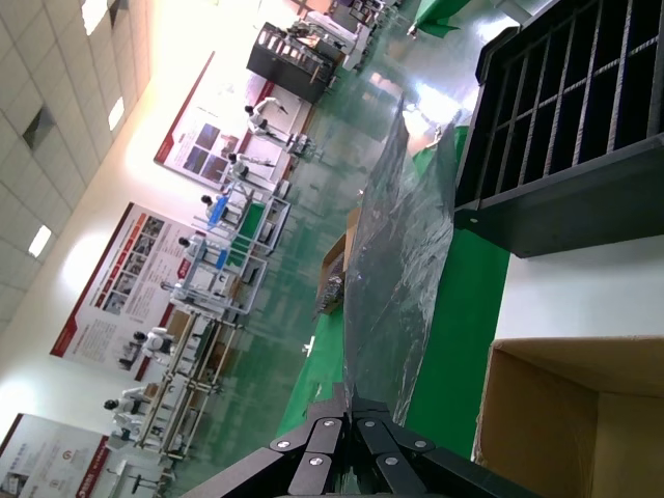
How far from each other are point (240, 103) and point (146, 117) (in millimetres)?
1662

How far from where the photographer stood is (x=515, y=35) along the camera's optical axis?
0.621m

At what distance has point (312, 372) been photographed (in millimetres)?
1265

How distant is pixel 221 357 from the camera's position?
6.332 m

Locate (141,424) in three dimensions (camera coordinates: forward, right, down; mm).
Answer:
(5960, -2771, 2622)

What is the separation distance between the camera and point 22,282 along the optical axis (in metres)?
5.952

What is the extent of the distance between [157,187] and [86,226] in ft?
4.226

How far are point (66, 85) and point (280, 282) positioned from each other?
3.669 m

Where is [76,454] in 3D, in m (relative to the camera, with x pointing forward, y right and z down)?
(6.046, -3.799, 3.119)

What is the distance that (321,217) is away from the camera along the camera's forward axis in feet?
16.745

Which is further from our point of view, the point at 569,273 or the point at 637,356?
the point at 569,273

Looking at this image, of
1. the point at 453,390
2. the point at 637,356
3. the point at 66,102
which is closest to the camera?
the point at 637,356

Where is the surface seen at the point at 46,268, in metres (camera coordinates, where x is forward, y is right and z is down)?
(6.384, -4.484, 0.331)

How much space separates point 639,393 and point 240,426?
189.15 inches

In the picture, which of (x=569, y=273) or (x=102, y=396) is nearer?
(x=569, y=273)

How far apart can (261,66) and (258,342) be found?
498.5 centimetres

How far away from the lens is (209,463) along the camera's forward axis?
5047 millimetres

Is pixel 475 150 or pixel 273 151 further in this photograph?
pixel 273 151

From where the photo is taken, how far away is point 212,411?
610.7 centimetres

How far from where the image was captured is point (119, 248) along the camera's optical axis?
6742 millimetres

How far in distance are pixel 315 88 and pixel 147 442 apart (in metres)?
6.506

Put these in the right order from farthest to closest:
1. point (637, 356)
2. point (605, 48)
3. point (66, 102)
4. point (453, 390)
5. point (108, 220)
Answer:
1. point (108, 220)
2. point (66, 102)
3. point (453, 390)
4. point (605, 48)
5. point (637, 356)

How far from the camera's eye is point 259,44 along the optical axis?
7.140 meters
